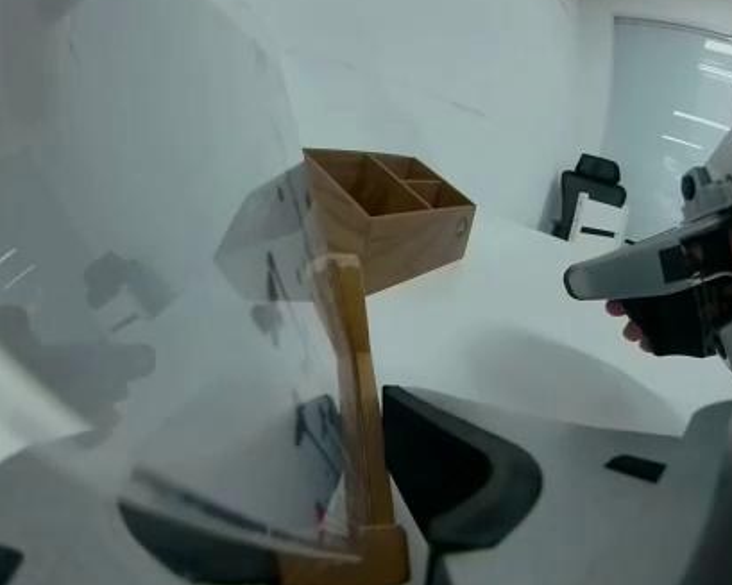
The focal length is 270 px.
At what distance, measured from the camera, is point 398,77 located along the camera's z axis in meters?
0.568

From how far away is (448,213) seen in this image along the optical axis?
273 millimetres

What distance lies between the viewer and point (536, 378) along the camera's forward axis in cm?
20.1

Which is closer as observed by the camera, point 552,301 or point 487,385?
point 487,385

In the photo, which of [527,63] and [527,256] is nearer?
[527,256]

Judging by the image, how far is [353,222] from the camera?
213 mm

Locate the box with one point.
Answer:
(383,217)

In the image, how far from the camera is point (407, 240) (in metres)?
0.242

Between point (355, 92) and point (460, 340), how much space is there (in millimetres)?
581

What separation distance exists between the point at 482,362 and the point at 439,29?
891 millimetres

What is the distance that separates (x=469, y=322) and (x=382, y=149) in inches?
22.20

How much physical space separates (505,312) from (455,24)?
0.908m

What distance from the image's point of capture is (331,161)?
267 mm

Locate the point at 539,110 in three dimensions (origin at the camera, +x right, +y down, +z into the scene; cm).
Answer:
(100.2, -97.2, 119.6)

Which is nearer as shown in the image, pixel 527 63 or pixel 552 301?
pixel 552 301

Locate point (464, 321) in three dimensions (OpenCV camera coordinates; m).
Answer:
(0.090, 0.027, 0.245)

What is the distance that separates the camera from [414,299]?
25.6cm

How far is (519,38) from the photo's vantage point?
32.82 inches
